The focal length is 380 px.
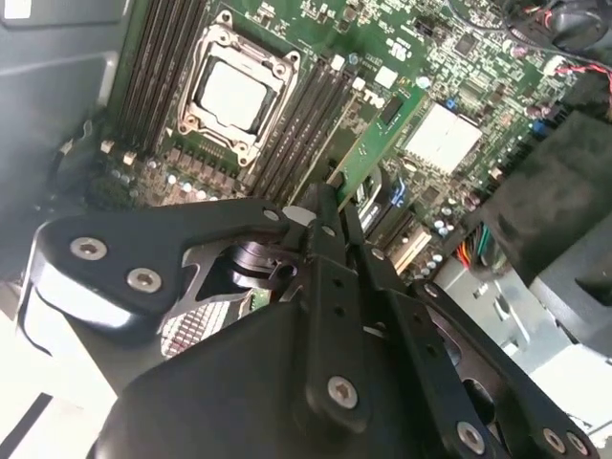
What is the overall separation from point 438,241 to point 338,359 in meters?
0.298

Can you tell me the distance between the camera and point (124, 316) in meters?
0.068

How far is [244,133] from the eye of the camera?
309 millimetres

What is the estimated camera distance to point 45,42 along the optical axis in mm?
211

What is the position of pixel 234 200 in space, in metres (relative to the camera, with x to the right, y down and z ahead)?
(-0.021, -0.008, 0.116)

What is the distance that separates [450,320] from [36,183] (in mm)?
295

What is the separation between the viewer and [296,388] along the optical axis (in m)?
0.068

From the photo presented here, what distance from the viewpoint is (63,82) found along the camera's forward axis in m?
0.249

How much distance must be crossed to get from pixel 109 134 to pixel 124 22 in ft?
0.302

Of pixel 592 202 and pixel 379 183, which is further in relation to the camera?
pixel 379 183

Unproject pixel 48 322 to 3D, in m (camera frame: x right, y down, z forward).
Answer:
(-0.050, 0.019, 0.073)

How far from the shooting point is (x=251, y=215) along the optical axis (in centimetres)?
11.3

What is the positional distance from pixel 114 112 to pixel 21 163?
0.092 m

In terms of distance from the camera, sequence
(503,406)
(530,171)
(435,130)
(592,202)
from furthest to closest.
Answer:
(435,130)
(530,171)
(592,202)
(503,406)

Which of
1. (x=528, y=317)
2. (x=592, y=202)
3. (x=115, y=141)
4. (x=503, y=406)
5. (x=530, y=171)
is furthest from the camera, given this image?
(x=115, y=141)

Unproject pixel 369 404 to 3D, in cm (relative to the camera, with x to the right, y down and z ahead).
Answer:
(1.1, 3.1, 6.6)

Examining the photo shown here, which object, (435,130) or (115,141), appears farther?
(115,141)

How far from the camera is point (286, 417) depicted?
6.5 cm

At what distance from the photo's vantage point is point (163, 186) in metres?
0.348

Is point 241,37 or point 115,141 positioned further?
point 115,141

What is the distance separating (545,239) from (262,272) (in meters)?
0.197

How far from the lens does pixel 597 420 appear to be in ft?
0.775

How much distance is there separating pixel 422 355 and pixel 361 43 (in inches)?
9.92
